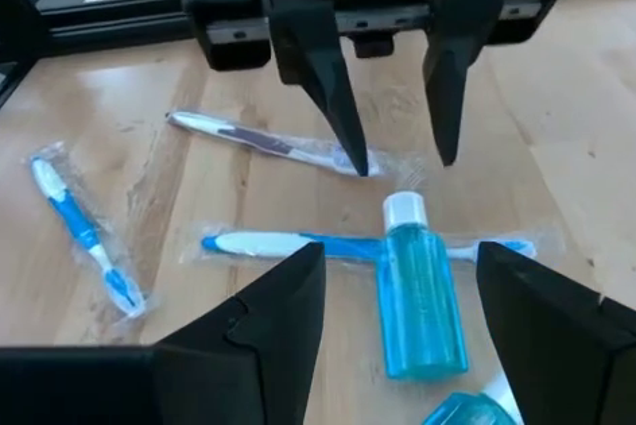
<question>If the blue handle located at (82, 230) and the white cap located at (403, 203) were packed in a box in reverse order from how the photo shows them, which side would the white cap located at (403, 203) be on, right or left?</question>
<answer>left</answer>
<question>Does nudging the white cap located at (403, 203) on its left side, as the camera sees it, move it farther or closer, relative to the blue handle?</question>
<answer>farther</answer>
